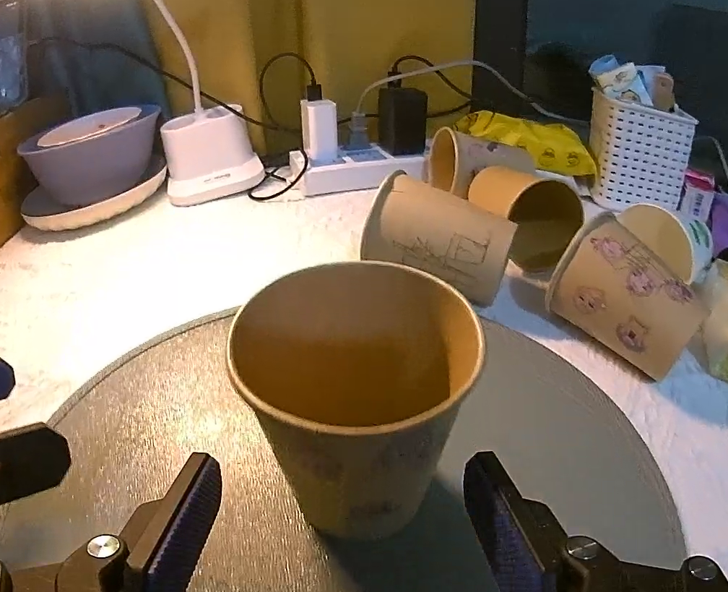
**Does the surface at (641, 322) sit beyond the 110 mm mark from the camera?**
yes

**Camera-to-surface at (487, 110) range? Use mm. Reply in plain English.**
The surface at (487, 110) sits 462 mm from the camera.

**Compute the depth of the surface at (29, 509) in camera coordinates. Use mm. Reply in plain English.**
In camera coordinates, the surface at (29, 509) has a depth of 148 mm.

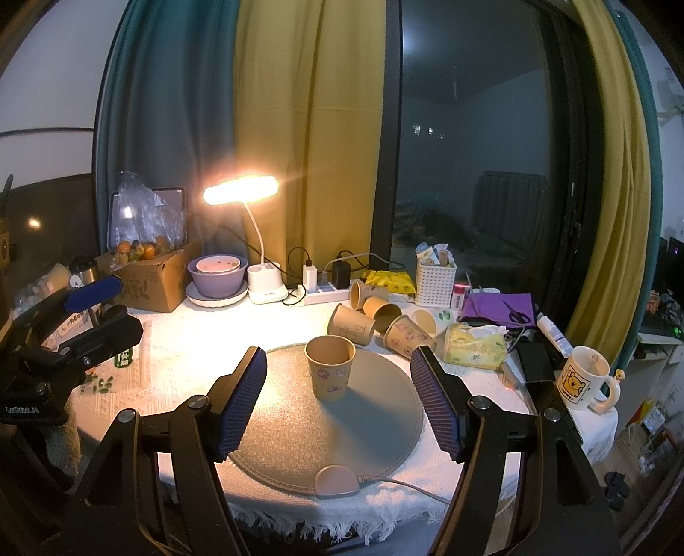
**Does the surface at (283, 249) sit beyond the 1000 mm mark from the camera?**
no

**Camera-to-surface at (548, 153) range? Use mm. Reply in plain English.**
The surface at (548, 153) sits 790 mm from the camera.

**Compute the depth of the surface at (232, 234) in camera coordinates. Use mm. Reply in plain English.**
In camera coordinates, the surface at (232, 234) has a depth of 695 mm.

